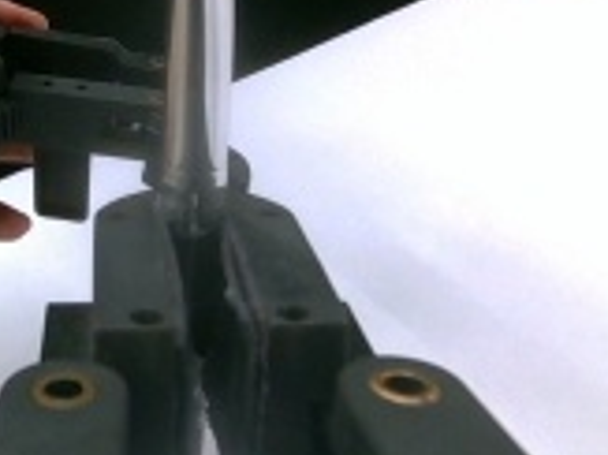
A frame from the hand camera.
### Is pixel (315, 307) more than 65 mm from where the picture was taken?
Yep

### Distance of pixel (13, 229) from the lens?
Roughly 27.7 cm

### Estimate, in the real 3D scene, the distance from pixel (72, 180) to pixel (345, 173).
Roughly 19.1 cm

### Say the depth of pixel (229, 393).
Roughly 8.7 cm

